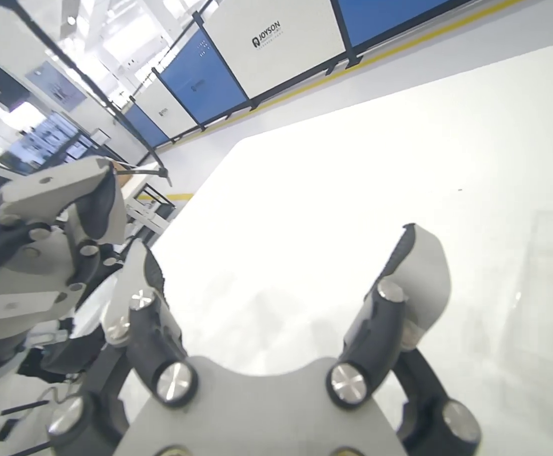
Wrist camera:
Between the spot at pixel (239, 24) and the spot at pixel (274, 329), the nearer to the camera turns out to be the spot at pixel (274, 329).
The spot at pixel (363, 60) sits one hundred ninety-one centimetres from the camera.
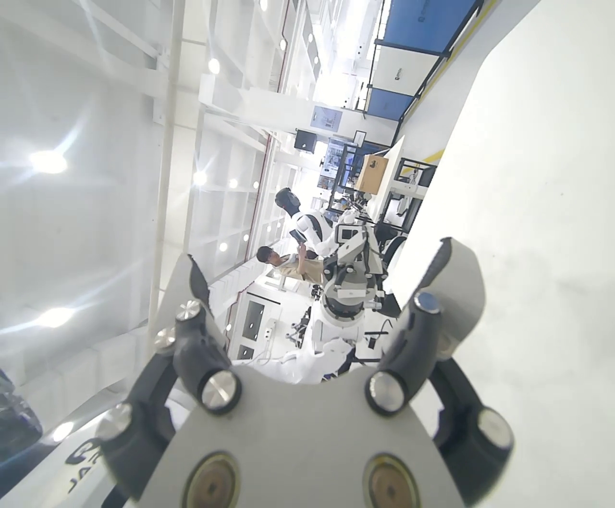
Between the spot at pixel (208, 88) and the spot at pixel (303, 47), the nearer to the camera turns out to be the spot at pixel (208, 88).
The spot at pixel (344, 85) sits five hundred four centimetres from the camera.
